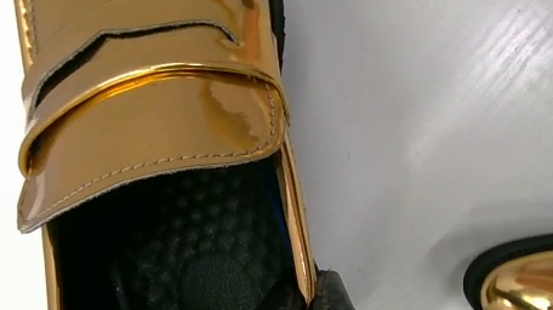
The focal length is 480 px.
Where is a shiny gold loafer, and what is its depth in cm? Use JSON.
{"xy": [161, 195], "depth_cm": 16.6}
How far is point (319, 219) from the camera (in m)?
0.25
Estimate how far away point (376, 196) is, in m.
0.24
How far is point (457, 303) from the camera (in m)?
0.24
